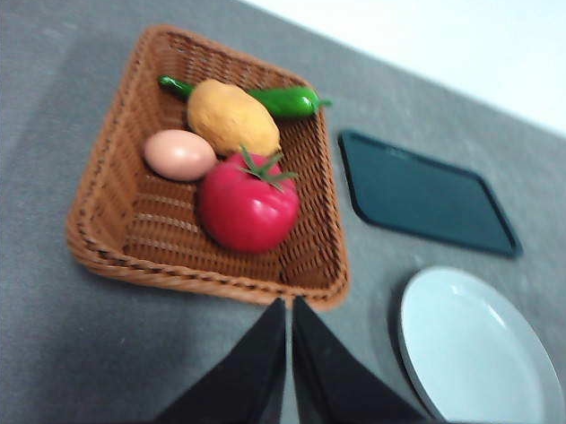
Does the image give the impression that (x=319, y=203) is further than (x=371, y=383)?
Yes

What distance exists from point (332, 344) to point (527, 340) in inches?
17.12

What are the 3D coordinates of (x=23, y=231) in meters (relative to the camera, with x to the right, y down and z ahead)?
(-0.184, 0.014, 0.294)

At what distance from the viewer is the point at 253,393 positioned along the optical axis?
0.075 m

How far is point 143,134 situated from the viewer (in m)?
0.358

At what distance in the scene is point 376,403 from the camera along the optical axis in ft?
0.232

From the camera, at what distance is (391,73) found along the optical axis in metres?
0.765

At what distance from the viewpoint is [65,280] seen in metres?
0.286

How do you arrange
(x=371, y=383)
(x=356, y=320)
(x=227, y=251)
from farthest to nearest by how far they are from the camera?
(x=356, y=320) > (x=227, y=251) > (x=371, y=383)

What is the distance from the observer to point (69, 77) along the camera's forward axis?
404 millimetres

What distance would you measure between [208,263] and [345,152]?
0.263 meters

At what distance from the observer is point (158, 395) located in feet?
0.874

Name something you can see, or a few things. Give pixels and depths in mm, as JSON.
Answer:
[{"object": "glossy red tomato", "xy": [248, 208], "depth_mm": 295}, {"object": "brown wicker basket", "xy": [104, 224], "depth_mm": 279}, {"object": "orange fruit", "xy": [233, 116], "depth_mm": 368}, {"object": "green pepper", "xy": [284, 102], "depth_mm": 424}, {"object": "egg", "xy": [179, 154], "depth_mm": 339}]

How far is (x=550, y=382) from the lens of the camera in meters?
0.404

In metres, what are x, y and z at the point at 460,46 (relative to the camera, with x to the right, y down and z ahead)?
(0.342, -0.320, 0.784)

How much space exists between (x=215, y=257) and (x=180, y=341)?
7.2 cm

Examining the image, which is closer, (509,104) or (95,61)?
(95,61)

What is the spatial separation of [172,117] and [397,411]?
392 millimetres
